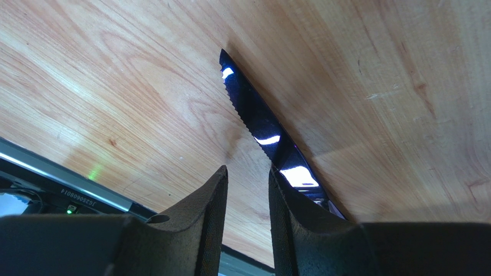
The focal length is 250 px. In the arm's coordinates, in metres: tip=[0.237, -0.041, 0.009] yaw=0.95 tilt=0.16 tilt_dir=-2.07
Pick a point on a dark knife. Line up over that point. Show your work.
Dark knife: pixel (273, 139)
Spot straight below the gripper: (249, 165)
Error right in the picture ~ 0.012 m
Error up in the picture ~ 0.032 m
Picture right, in the arm's axes = (cos(yaw), sin(yaw)) = (cos(0.95), sin(0.95)) = (0.582, 0.813)
Picture up, in the arm's axes = (-sin(yaw), cos(yaw)) = (-0.813, 0.582)
Move = error right * picture right + error up * picture up = 0.012 * (0.582, 0.813) + 0.032 * (-0.813, 0.582) = (-0.019, 0.028) m
Target = tip + move = (0.237, -0.041) + (-0.019, 0.028) = (0.218, -0.013) m
Distance to move = sqrt((-0.019)**2 + 0.028**2) = 0.034 m
Lined up before moving (within 0.02 m)? 0.034 >= 0.02, so no
